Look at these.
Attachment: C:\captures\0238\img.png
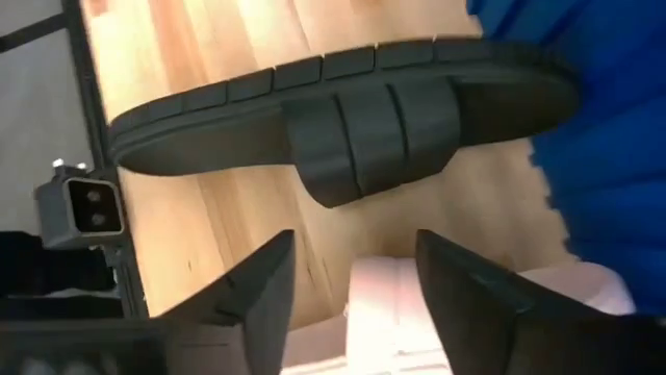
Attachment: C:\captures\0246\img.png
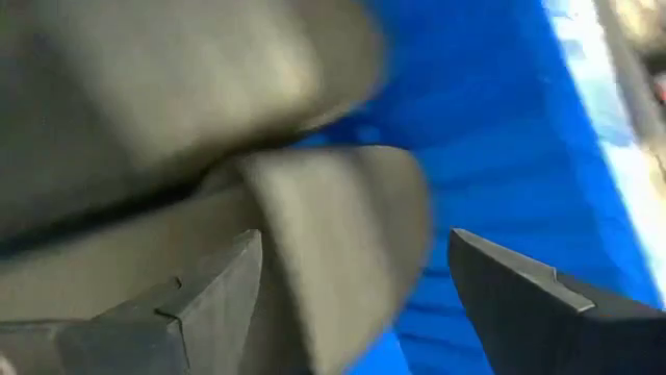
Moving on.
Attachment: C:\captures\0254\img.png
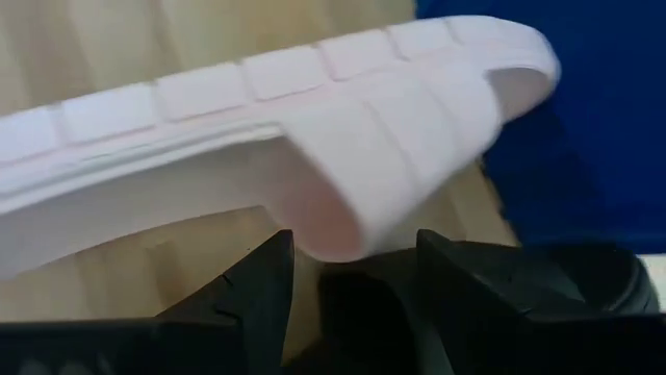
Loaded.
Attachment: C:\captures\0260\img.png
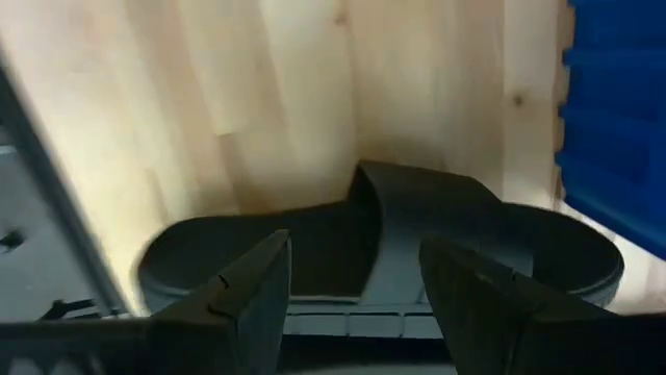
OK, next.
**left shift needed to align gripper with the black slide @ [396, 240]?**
No.

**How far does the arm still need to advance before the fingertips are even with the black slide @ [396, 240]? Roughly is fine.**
4 centimetres.

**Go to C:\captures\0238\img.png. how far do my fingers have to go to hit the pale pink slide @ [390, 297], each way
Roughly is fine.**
2 centimetres to the right / 5 centimetres down / 3 centimetres forward.

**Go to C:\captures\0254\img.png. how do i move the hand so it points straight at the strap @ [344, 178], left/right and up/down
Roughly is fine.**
1 centimetre to the left / 2 centimetres up.

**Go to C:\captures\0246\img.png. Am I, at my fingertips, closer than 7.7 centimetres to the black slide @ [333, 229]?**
Yes.

